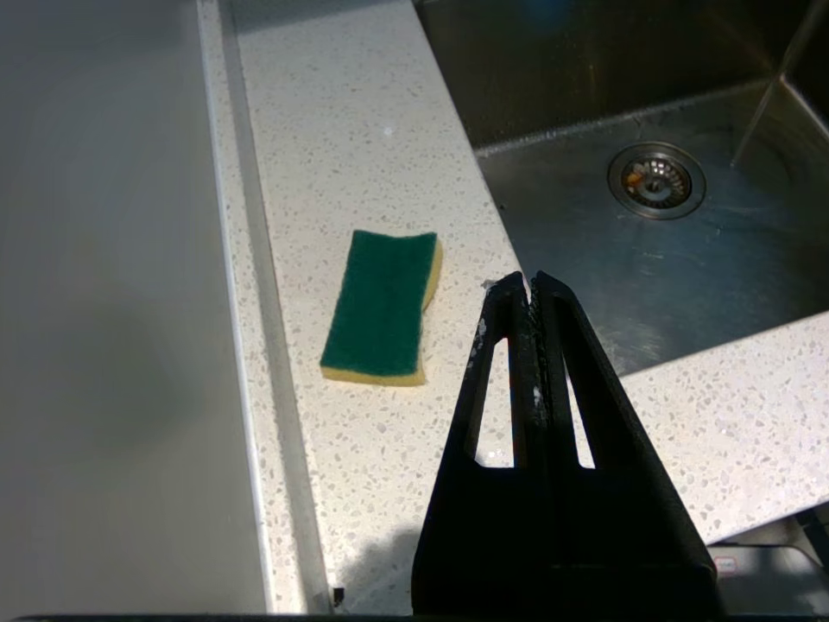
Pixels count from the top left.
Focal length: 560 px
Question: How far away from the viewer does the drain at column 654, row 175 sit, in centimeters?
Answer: approximately 68.2 cm

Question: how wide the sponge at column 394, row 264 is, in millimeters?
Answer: approximately 59 mm

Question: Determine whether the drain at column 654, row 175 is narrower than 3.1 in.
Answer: no

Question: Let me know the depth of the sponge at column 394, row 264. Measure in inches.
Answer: approximately 15.3 in

